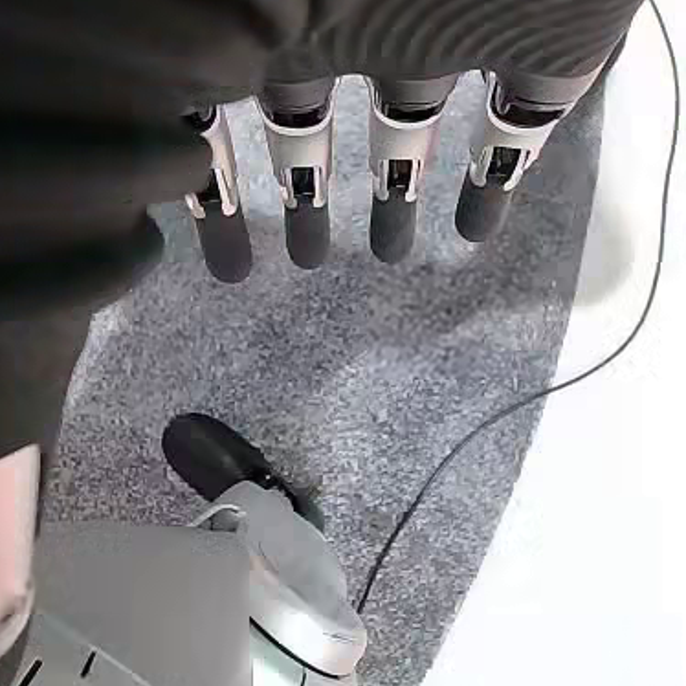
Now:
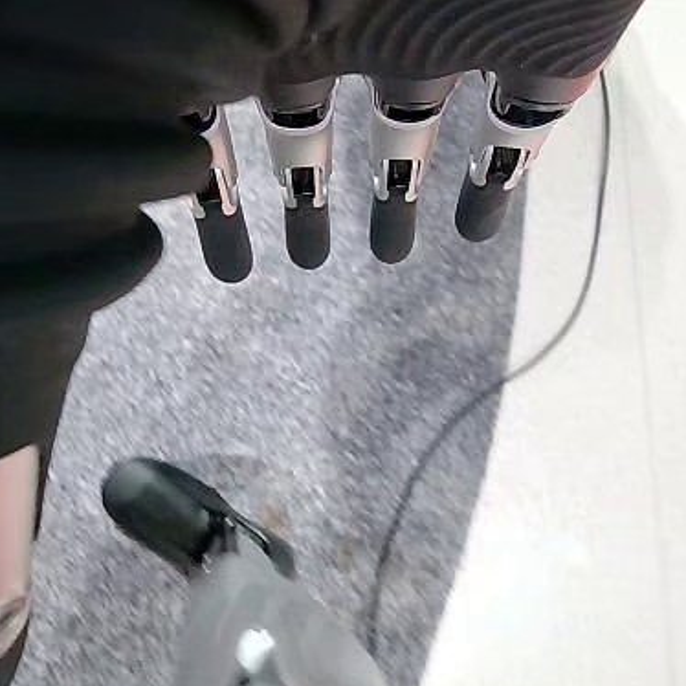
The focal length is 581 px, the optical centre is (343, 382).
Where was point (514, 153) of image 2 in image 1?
on the gripper
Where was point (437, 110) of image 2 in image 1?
on the gripper
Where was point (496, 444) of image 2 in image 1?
[535, 447]
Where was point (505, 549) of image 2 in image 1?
[533, 548]
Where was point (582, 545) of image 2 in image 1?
[616, 557]
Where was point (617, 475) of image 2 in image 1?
[662, 494]
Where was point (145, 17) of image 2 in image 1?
on the gripper
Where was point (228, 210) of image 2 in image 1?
on the gripper
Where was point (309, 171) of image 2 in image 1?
on the gripper
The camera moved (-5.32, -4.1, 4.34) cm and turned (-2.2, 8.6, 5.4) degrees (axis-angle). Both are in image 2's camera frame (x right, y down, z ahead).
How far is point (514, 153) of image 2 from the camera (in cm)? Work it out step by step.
In image 1: it moves with the camera, so can't triangulate
Depth: about 14.8 cm
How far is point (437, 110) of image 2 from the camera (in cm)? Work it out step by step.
In image 1: it moves with the camera, so can't triangulate
Depth: about 15.8 cm
